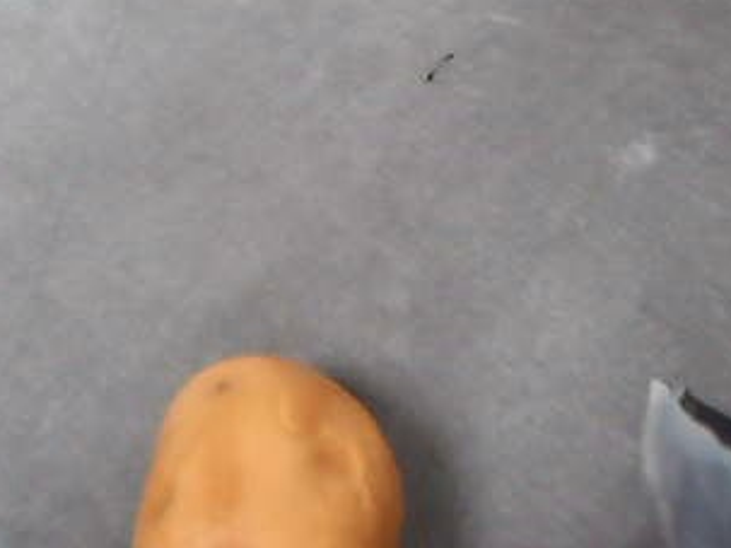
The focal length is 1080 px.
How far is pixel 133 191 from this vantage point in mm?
348

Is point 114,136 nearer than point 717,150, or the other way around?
point 717,150

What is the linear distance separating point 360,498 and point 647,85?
0.574 feet

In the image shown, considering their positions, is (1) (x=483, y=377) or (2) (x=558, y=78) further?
(2) (x=558, y=78)

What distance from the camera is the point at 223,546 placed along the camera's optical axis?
0.241m

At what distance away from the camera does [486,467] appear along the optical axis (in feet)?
0.952

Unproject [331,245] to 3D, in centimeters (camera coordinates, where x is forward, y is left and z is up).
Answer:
(33.0, 1.0, 0.9)

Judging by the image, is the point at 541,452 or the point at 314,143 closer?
the point at 541,452

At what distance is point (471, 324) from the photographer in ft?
1.022

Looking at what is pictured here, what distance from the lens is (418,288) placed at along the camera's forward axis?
0.319m

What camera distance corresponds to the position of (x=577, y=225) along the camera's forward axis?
324mm

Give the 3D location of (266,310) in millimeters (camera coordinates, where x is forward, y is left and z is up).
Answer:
(320, 29, -11)

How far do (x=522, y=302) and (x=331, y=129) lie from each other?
0.288ft

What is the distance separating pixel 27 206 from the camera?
34.9 cm

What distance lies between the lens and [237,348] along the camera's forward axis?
314 mm

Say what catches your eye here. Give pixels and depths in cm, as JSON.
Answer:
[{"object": "potato", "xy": [268, 544], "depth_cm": 23.9}]

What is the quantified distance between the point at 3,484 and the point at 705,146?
0.743 ft

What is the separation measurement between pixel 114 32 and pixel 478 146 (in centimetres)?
14.2
